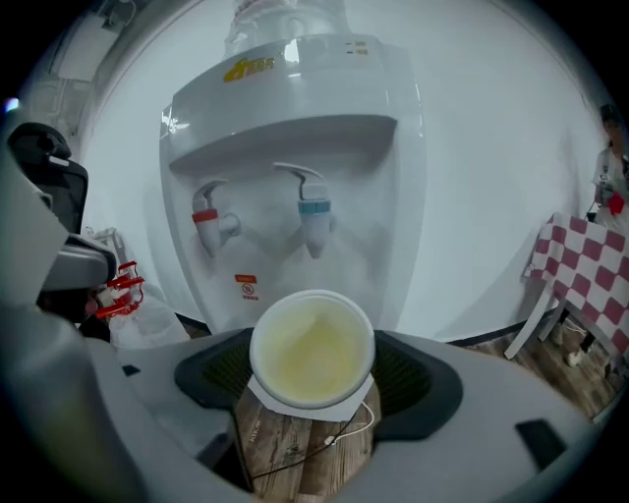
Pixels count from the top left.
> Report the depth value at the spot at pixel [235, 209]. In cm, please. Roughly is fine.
approximately 14 cm
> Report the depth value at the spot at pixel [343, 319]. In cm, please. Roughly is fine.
approximately 10 cm
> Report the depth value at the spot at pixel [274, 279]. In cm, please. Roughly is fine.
approximately 17 cm
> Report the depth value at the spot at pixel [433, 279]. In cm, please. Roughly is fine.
approximately 16 cm
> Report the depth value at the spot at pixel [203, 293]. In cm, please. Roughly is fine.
approximately 19 cm
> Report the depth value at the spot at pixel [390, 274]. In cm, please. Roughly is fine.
approximately 15 cm
